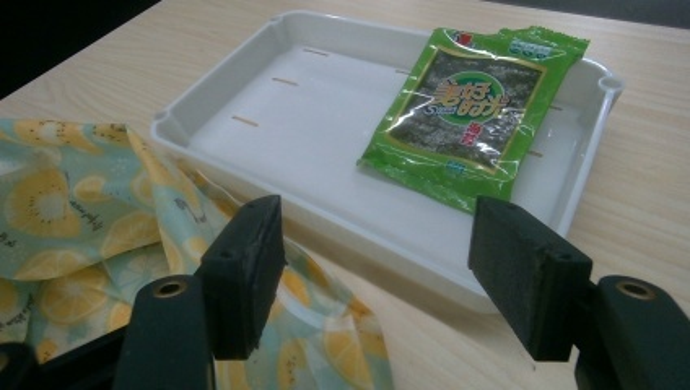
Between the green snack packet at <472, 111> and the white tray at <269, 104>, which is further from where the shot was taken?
The white tray is the more distant one.
